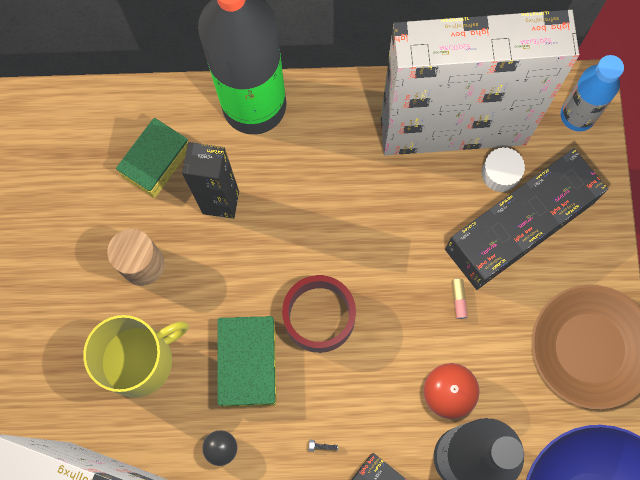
| the sponge at 153,157 width estimate | 0.06 m |
| the sponge at 153,157 span | 0.09 m |
| the sponge at 153,157 distance from viewpoint | 1.23 m |
